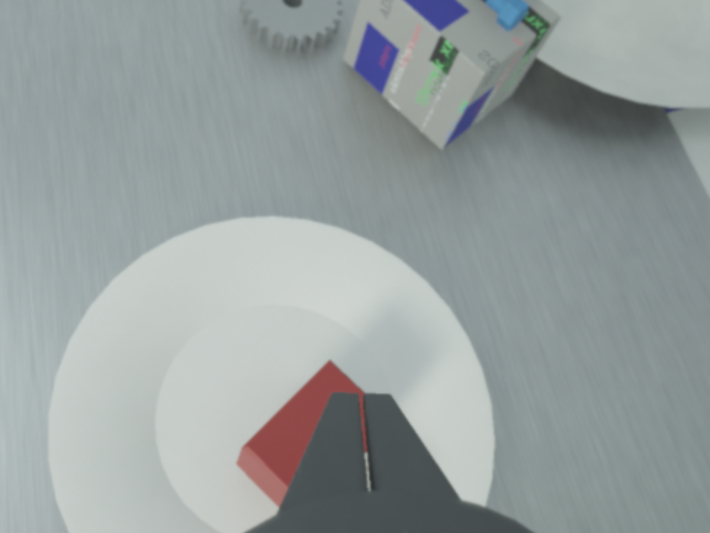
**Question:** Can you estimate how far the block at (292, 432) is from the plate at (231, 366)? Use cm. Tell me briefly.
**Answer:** Taking depth into account, the plate at (231, 366) and the block at (292, 432) are 5.5 centimeters apart.

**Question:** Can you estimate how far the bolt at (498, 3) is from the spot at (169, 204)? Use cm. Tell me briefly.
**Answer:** Taking depth into account, the spot at (169, 204) and the bolt at (498, 3) are 17.7 centimeters apart.

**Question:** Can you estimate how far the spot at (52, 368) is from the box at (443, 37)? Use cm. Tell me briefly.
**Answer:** Taking depth into account, the box at (443, 37) and the spot at (52, 368) are 22.2 centimeters apart.

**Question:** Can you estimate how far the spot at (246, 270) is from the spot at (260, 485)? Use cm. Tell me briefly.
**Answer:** Taking depth into account, the spot at (260, 485) and the spot at (246, 270) are 9.1 centimeters apart.

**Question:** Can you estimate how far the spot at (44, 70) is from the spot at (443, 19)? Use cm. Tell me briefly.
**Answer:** Taking depth into account, the spot at (443, 19) and the spot at (44, 70) are 19.4 centimeters apart.

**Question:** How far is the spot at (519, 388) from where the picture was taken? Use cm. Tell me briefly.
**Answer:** The range from the camera to the spot at (519, 388) is 30.6 centimeters.

